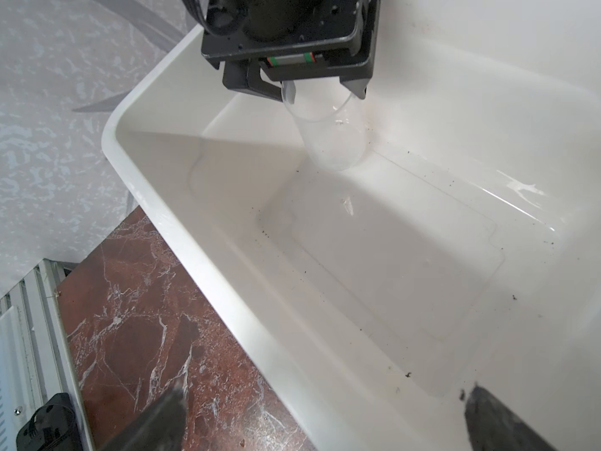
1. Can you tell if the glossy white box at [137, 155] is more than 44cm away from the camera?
no
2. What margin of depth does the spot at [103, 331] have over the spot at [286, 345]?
about 26.2cm
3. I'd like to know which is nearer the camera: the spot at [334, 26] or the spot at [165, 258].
the spot at [334, 26]
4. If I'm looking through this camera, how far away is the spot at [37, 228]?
about 46.3cm
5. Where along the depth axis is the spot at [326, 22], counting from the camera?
about 16.1cm
